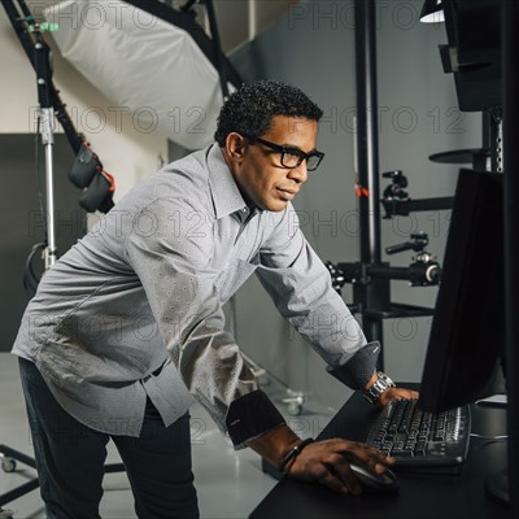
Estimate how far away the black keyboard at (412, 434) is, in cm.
106.1
